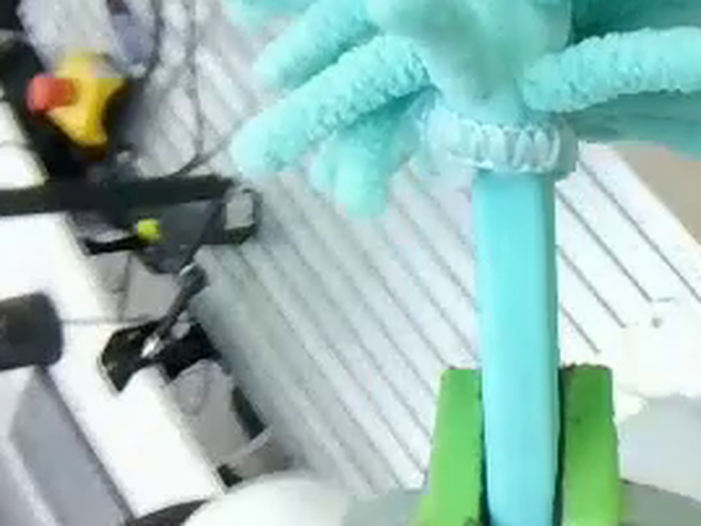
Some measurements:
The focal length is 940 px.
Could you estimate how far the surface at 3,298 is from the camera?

1.057 m

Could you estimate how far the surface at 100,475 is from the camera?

0.955 m

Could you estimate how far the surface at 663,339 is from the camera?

0.641 m

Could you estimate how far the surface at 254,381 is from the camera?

0.922 m

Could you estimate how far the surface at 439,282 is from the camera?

0.760 m

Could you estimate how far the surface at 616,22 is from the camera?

0.107 m

